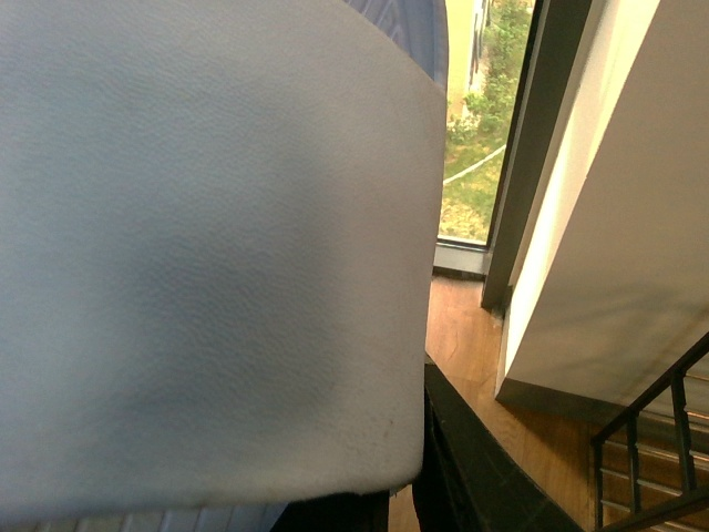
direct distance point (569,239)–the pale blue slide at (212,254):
51.0 centimetres.
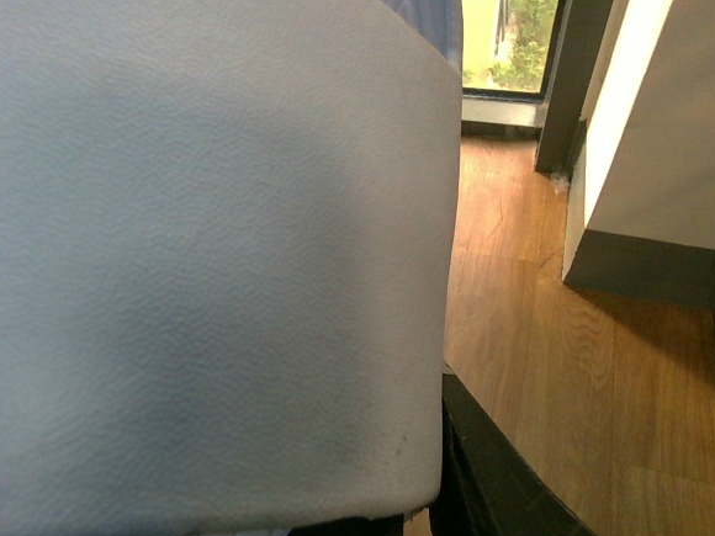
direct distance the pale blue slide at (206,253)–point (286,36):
2.9 centimetres.
